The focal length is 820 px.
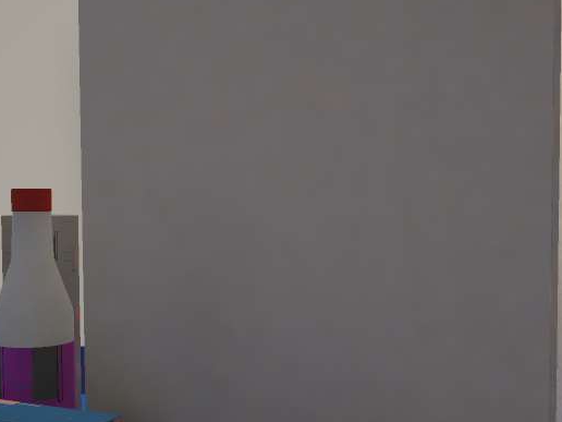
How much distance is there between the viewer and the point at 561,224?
426mm

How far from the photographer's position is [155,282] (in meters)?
0.546

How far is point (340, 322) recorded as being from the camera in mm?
477

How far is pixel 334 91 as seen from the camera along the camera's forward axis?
0.477 metres

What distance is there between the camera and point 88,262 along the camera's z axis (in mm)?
576

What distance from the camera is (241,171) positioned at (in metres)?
0.510

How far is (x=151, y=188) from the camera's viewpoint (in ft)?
1.791

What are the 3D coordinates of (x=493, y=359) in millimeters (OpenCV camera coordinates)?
(111, 78, 433)

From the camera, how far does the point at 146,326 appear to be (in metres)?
0.550

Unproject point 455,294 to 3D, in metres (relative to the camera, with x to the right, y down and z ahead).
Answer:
(0.094, 0.045, 0.443)

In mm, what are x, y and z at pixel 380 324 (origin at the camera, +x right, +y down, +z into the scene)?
(56, 64, 465)

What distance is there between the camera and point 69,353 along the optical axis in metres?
0.603
